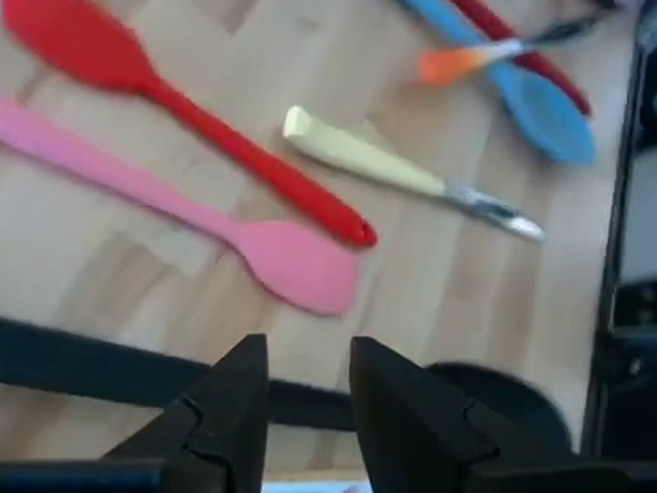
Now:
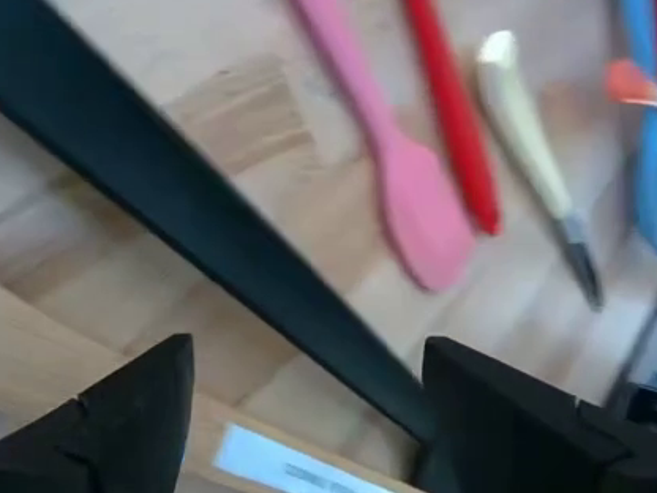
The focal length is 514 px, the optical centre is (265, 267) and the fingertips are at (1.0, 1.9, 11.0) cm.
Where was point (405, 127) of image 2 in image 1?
[247, 216]
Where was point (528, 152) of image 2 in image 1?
[375, 171]
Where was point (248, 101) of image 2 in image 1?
[115, 269]
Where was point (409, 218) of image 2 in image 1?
[280, 278]
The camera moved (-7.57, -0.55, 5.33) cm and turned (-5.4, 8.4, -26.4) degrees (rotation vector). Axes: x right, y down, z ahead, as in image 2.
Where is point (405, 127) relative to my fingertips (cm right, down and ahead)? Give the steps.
Match in image 1: (247, 216)
Lens distortion: small
Corrected for the turn = (247, 216) rotated by (5.4, -8.4, 26.4) degrees = (209, 147)
Disparity in x = 209 - 405 = -196 px
Pixels from centre = 209 - 265 = -56 px
Depth = (focal length × move right - pixels from centre × move ahead) / disparity = (514 × (-7.57) - (-56) × 5.33) / (-196) = (-3890.98 - (-298.48)) / (-196) = -3592.5 / (-196) = 18.3 cm
Right of the camera = (x - centre x) × depth / focal length = (405 - 265) × 18.3 / 514 = 5.0 cm
Down from the camera = (y - centre y) × depth / focal length = (127 - 267) × 18.3 / 514 = -5.0 cm
Offset = (right, down, depth) - fingertips = (5.0, -5.0, 18.3) - (1.0, 1.9, 11.0) = (4.0, -6.9, 7.3) cm
Between the fingers? no
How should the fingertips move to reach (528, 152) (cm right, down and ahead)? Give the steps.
Match in image 1: (375, 171)
Lens distortion: small
Corrected for the turn = (375, 171) rotated by (5.4, -8.4, 26.4) degrees = (343, 167)
Disparity in x = 343 - 528 = -185 px
Pixels from centre = 343 - 265 = 78 px
Depth = (focal length × move right - pixels from centre × move ahead) / disparity = (514 × (-7.57) - 78 × 5.33) / (-185) = (-3890.98 - 415.74) / (-185) = -4306.72 / (-185) = 23.3 cm
Right of the camera = (x - centre x) × depth / focal length = (528 - 265) × 23.3 / 514 = 11.9 cm
Down from the camera = (y - centre y) × depth / focal length = (152 - 267) × 23.3 / 514 = -5.2 cm
Offset = (right, down, depth) - fingertips = (11.9, -5.2, 23.3) - (1.0, 1.9, 11.0) = (10.9, -7.1, 12.3) cm
Between the fingers? no
